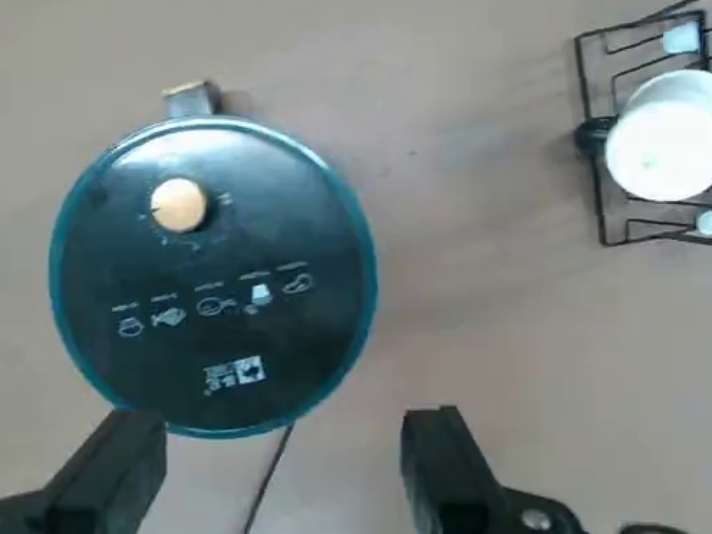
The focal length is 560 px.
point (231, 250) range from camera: 344 millimeters
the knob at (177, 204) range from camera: 319 millimeters
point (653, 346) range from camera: 647 millimeters
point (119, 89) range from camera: 570 millimeters
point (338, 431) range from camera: 648 millimeters
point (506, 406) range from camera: 652 millimeters
